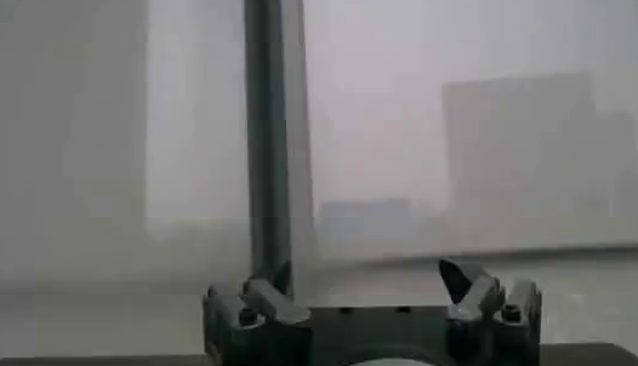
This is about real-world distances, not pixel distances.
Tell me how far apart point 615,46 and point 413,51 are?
18.26 inches

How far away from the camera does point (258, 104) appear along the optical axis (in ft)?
3.325

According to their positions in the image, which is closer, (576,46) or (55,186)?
(576,46)

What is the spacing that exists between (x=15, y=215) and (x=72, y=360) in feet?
1.711

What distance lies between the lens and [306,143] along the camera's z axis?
3.232 feet

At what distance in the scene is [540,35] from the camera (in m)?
0.887

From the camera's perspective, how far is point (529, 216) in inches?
33.64

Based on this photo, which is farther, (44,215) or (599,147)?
(44,215)

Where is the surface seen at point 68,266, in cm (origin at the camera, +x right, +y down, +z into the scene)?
(-64.6, 21.4, 106.8)

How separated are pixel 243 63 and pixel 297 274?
0.555m

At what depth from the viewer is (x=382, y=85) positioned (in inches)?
37.63

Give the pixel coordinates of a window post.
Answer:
(266, 115)

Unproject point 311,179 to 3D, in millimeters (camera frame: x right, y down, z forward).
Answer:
(-17, -8, 974)

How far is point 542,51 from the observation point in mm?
883

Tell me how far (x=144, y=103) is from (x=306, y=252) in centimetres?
58.4

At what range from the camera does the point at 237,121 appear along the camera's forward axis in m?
1.026

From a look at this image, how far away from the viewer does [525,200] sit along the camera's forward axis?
0.860m
